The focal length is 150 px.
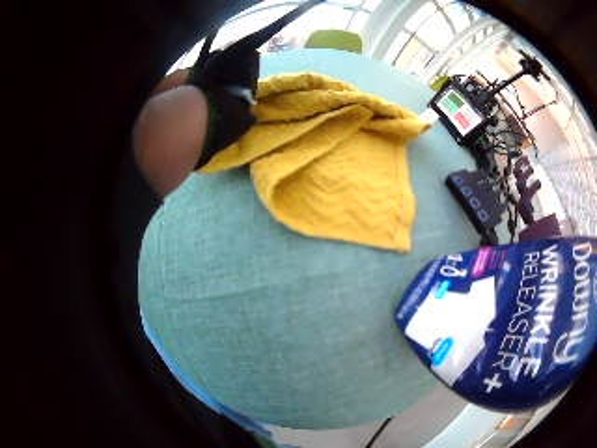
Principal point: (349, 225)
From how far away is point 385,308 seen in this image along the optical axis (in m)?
0.11

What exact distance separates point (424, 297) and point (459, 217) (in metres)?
0.14

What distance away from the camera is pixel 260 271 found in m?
0.10

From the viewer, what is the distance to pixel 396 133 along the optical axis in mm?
148

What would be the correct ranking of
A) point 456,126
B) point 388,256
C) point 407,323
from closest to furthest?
point 407,323, point 388,256, point 456,126

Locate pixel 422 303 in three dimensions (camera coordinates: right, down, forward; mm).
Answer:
(52, 56, 93)

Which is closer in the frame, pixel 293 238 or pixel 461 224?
pixel 293 238

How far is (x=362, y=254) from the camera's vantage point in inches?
4.67

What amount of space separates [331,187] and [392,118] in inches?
4.60

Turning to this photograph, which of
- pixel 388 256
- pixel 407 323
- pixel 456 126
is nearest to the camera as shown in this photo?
pixel 407 323

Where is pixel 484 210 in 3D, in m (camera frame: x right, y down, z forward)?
(0.175, -0.021, 0.149)

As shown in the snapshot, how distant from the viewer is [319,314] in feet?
0.32

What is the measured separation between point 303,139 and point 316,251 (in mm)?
100

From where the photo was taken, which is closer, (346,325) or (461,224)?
(346,325)

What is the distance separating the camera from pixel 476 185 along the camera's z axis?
16.4 cm

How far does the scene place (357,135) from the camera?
14.7cm

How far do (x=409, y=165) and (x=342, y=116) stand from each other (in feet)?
0.31

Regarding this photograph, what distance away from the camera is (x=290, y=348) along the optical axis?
0.08 meters

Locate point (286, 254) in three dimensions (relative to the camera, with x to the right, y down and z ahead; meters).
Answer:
(-0.046, 0.021, 0.104)

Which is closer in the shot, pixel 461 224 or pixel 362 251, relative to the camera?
pixel 362 251

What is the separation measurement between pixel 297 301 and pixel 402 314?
0.255 feet

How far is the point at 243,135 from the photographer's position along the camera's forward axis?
0.338 feet

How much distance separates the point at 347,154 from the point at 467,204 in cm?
16.3
